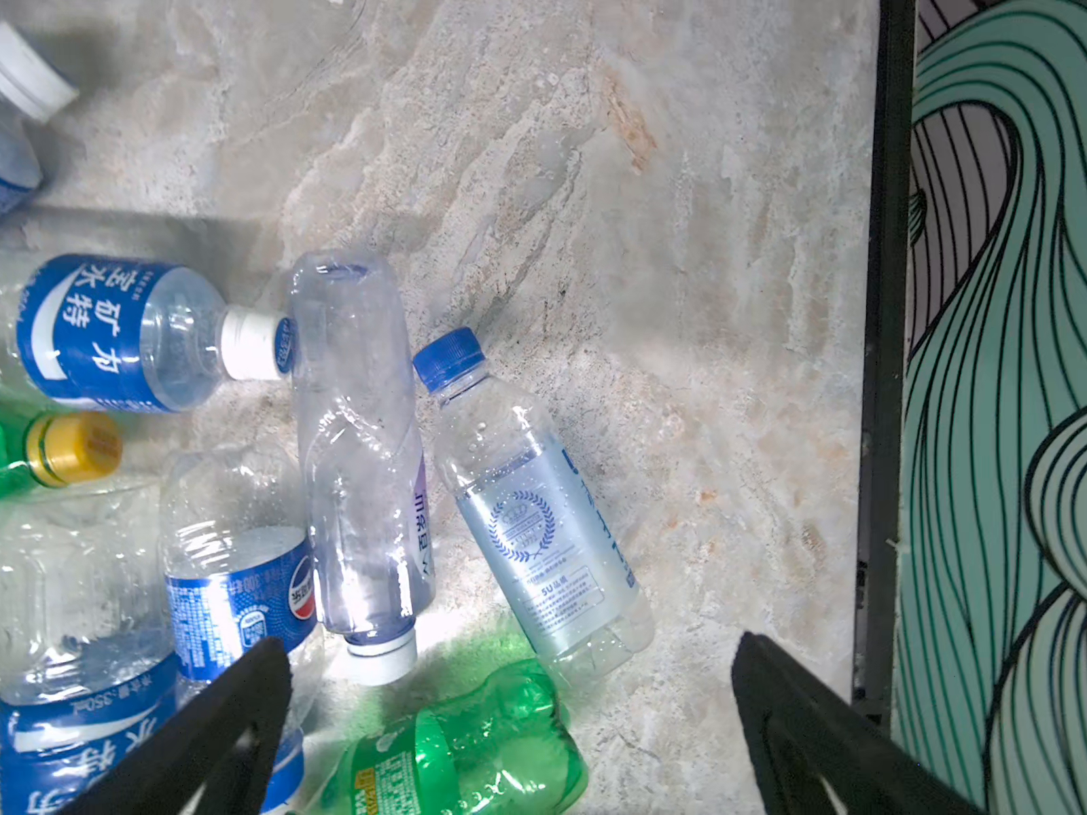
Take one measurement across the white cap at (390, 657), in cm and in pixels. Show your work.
Actual span: about 3.2 cm
Edges: (348, 667), (416, 652)
Span in the image = sqrt((416 - 348)^2 + (667 - 652)^2) = 70 px
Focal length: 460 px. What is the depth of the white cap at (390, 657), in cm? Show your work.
Distance from the camera = focal length * actual span / span in the image = 460 * 3.2 / 70 = 21.0 cm
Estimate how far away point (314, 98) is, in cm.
24.4
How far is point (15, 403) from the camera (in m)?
0.195
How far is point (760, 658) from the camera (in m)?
0.085
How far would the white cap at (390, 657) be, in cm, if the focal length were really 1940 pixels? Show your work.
Distance from the camera = focal length * actual span / span in the image = 1940 * 3.2 / 70 = 88.7 cm
